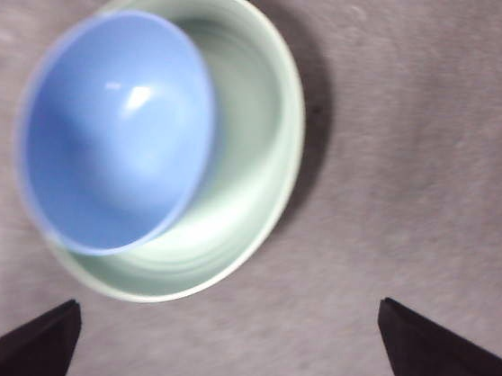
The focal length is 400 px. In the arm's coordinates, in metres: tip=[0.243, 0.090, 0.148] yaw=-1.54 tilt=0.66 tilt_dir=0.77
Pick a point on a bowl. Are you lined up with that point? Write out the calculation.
Bowl: at (115, 126)
Spot straight below the gripper: (329, 286)
Offset right in the picture ≈ -0.148 m
Offset up in the picture ≈ 0.109 m
Picture right, in the arm's axes = (cos(yaw), sin(yaw)) = (cos(-1.54), sin(-1.54)) = (0.031, -1.000)
Picture up, in the arm's axes = (-sin(yaw), cos(yaw)) = (1.000, 0.031)
Move = offset right × picture right + offset up × picture up = -0.148 × (0.031, -1.000) + 0.109 × (1.000, 0.031) = (0.104, 0.151) m
Goal = tip + move = (0.243, 0.090) + (0.104, 0.151) = (0.347, 0.241) m
Length of the move = √(0.104² + 0.151²) = 0.183 m
Lined up (within 0.02 m)? 0.183 ≥ 0.02, so no
